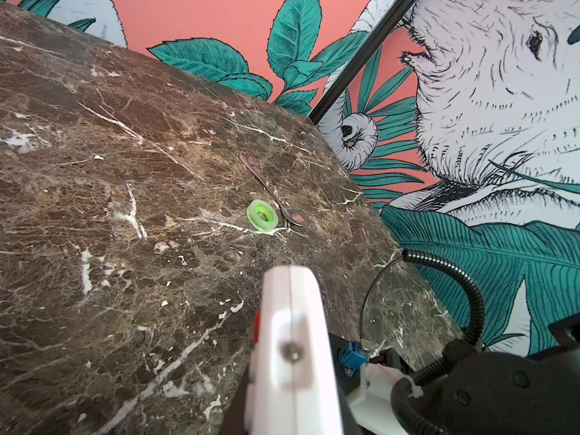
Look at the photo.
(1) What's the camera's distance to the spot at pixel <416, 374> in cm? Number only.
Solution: 18.1
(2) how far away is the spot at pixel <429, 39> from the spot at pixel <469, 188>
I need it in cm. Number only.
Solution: 38.3
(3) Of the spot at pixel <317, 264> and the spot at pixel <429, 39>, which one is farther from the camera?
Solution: spot at pixel <429, 39>
